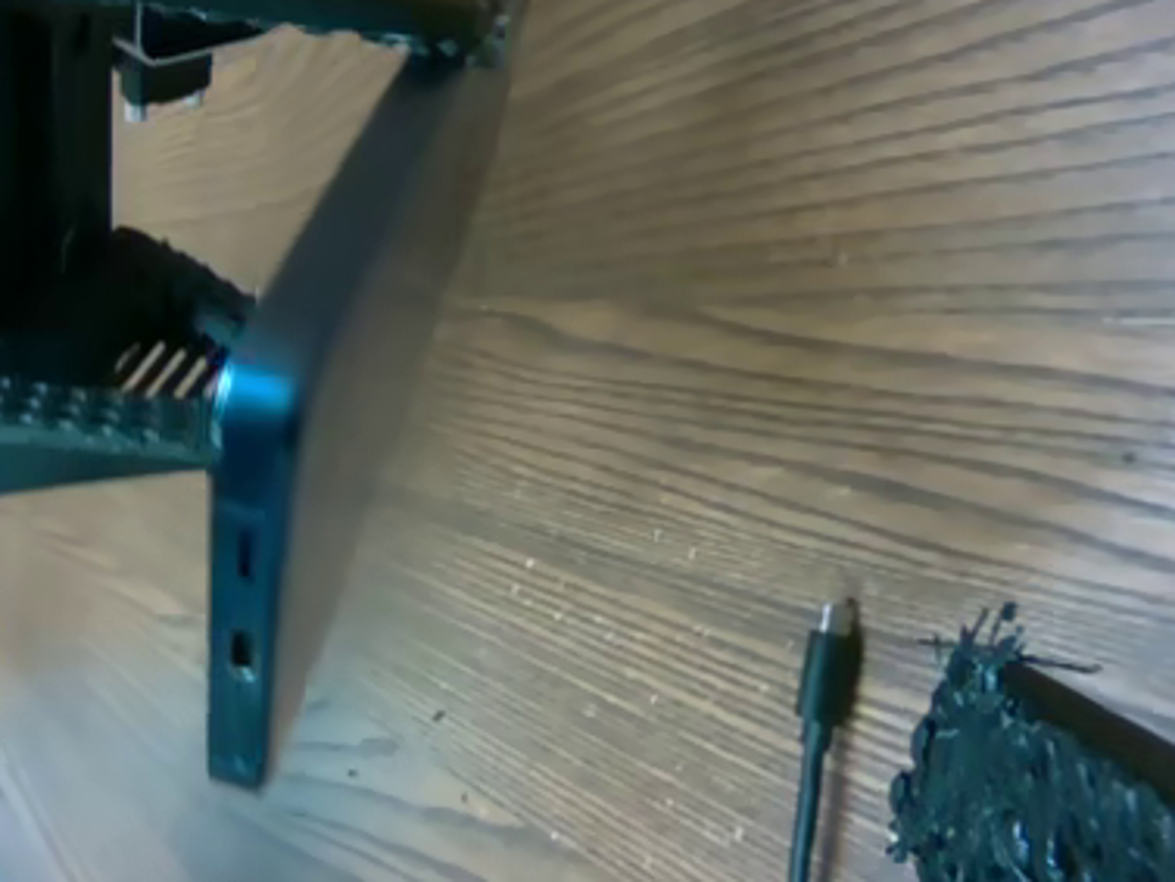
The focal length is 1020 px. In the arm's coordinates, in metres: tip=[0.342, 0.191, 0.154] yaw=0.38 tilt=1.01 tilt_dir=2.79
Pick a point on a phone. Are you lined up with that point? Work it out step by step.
Phone: at (347, 359)
Where the gripper would land, going straight down: (1083, 592)
Offset right in the image ≈ -0.007 m
Offset up in the image ≈ 0.032 m
Image right, in the arm's axes = (cos(yaw), sin(yaw)) = (cos(0.38), sin(0.38)) = (0.929, 0.371)
Image up, in the arm's axes = (-sin(yaw), cos(yaw)) = (-0.371, 0.929)
Move = offset right × image right + offset up × image up = -0.007 × (0.929, 0.371) + 0.032 × (-0.371, 0.929) = (-0.018, 0.027) m
Goal = tip + move = (0.342, 0.191) + (-0.018, 0.027) = (0.324, 0.218) m
Distance to move = √((-0.018)² + 0.027²) = 0.032 m
Lined up (within 0.02 m)? 0.032 ≥ 0.02, so no
